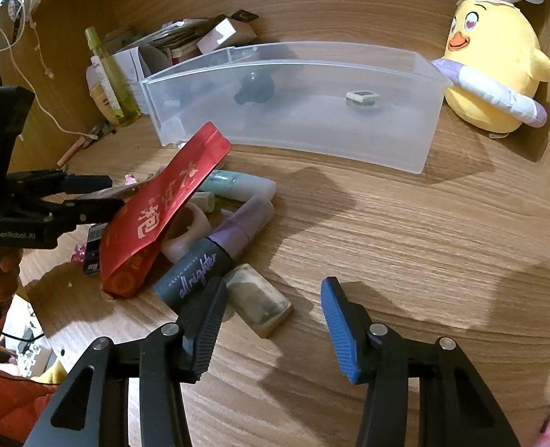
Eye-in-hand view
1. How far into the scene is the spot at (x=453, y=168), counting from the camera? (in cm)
16.8 centimeters
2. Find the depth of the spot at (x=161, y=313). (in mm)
134 millimeters
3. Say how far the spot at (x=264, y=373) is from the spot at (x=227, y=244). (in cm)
7.4 centimeters
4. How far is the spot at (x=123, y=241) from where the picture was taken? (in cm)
13.2 centimeters
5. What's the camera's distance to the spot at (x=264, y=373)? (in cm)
10.5 centimeters
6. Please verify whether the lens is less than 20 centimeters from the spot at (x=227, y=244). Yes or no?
Yes
